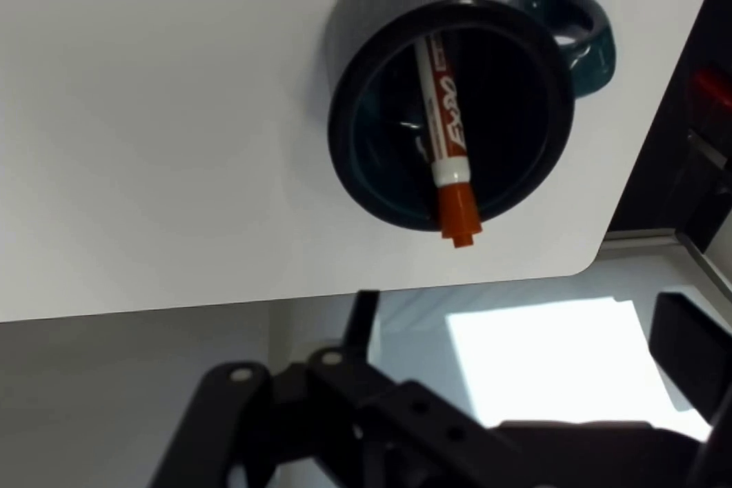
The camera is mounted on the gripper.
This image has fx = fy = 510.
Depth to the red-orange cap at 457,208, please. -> 21.7cm
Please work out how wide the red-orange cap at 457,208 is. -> 1.7cm
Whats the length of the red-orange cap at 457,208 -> 2.7cm
